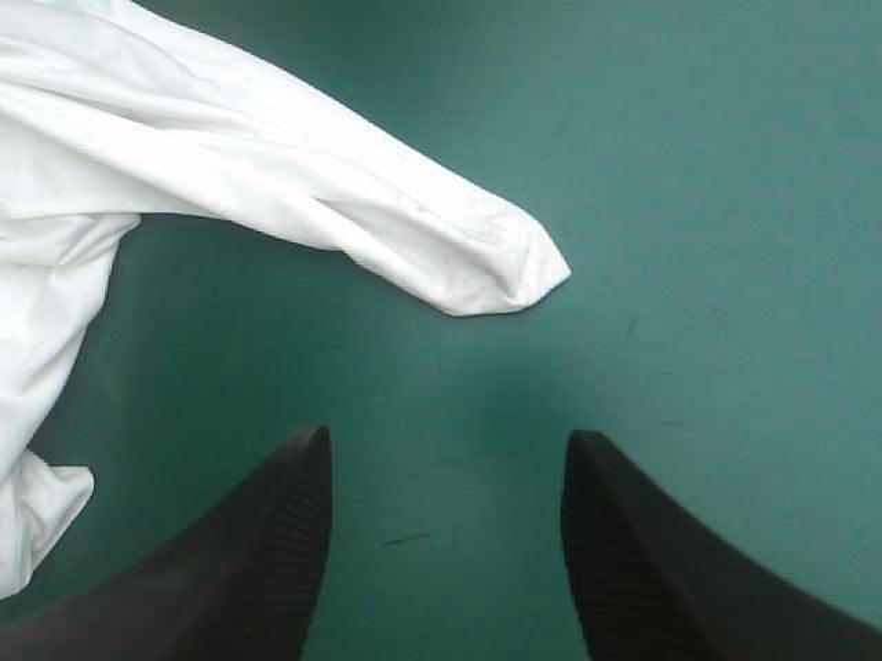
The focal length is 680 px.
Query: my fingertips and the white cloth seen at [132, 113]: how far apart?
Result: 29.9 cm
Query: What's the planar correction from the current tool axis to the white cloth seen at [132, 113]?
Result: 15.6 cm to the left; 3.8 cm up
